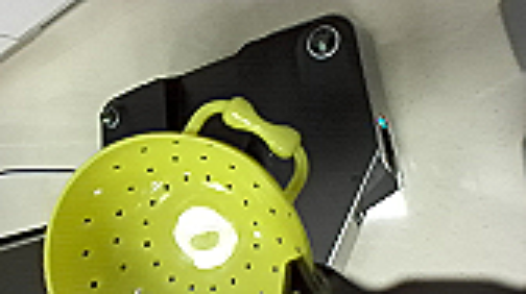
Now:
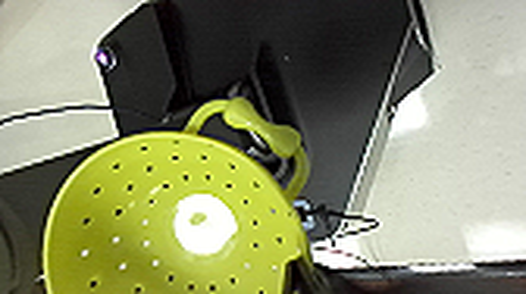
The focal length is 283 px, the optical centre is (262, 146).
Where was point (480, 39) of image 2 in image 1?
[444, 161]
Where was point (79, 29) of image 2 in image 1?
[92, 79]
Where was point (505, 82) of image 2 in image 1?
[465, 204]
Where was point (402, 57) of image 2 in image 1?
[370, 173]
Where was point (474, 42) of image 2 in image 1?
[439, 163]
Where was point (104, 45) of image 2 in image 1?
[110, 106]
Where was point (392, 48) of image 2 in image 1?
[361, 166]
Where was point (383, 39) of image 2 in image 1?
[355, 157]
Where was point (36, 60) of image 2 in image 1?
[41, 97]
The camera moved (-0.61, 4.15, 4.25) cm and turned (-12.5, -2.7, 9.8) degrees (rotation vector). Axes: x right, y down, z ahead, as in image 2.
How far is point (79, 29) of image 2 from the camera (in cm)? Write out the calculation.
Match in image 1: (92, 79)
Lens distortion: small
With the camera's turn undone = (92, 79) rotated by (12.5, 2.7, -9.8) degrees = (85, 44)
Parallax in y = 44 - 29 = 15 px
Pixels from centre = 44 - 146 = -102 px
Depth = (focal length * move down - pixels from centre * move ahead) / parallax = (283 * 4.15 - (-102) * 4.25) / 15 = (1174.45 - (-433.5)) / 15 = 1607.95 / 15 = 107.2 cm
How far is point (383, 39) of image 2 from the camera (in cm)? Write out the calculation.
Match in image 1: (355, 157)
Lens distortion: small
With the camera's turn undone = (355, 157) rotated by (12.5, 2.7, -9.8) degrees = (367, 77)
Parallax in y = 77 - 39 = 38 px
Pixels from centre = 77 - 146 = -69 px
Depth = (focal length * move down - pixels from centre * move ahead) / parallax = (283 * 4.15 - (-69) * 4.25) / 38 = (1174.45 - (-293.25)) / 38 = 1467.7 / 38 = 38.6 cm
